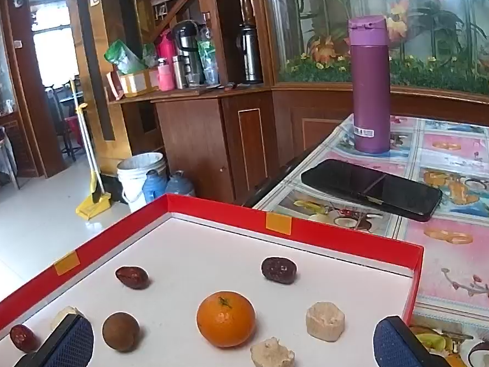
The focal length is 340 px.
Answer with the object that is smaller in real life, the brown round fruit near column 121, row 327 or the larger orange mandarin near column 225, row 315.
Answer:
The brown round fruit.
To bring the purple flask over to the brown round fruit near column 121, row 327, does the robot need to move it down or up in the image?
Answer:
Down.
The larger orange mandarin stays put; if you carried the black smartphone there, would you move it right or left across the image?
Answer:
Left.
